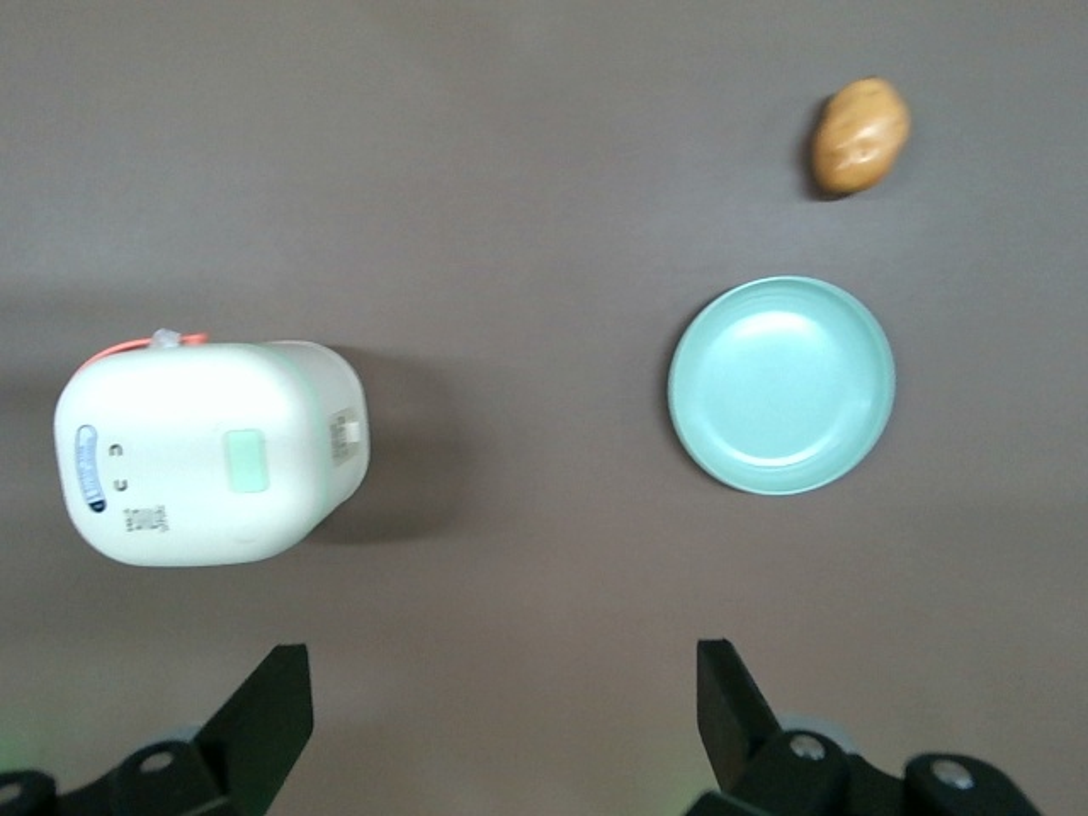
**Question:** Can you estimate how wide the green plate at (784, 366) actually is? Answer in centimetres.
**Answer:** 20.0

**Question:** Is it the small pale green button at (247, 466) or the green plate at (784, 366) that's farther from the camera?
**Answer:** green plate

